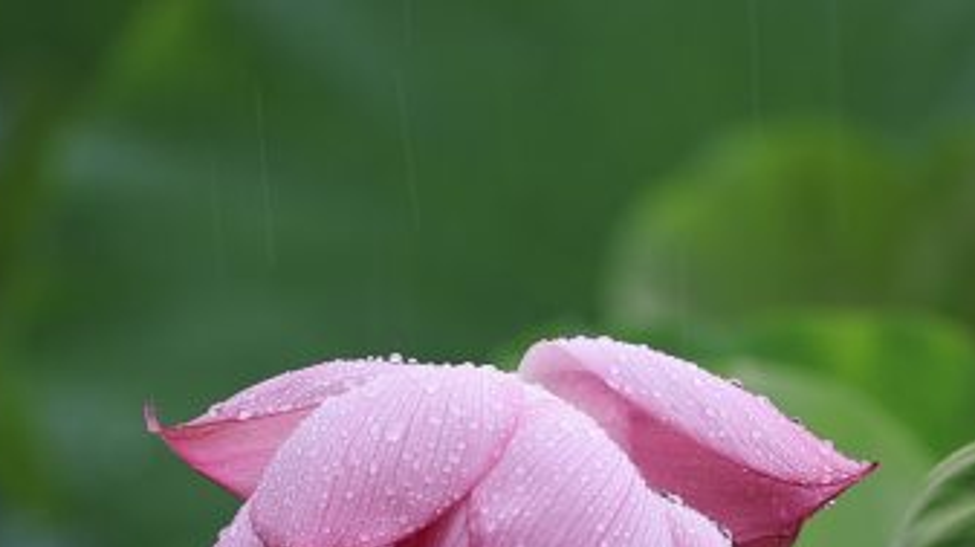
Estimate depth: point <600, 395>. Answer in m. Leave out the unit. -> 1.26
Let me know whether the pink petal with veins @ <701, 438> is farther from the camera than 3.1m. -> No
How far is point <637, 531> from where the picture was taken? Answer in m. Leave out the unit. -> 1.18
